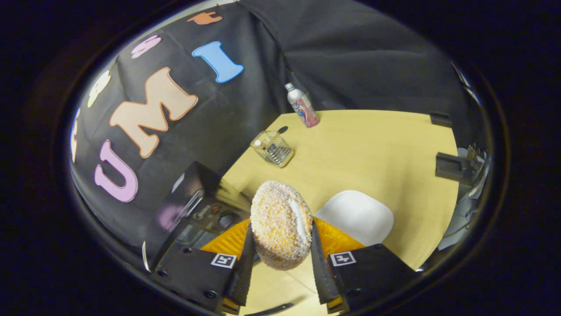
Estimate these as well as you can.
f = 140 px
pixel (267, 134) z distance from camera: 0.422 meters
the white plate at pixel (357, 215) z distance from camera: 0.214 meters
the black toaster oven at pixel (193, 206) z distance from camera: 0.143 meters
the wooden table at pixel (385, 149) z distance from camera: 0.279 meters
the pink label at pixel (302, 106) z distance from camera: 0.461 meters
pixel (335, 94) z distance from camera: 0.712 meters
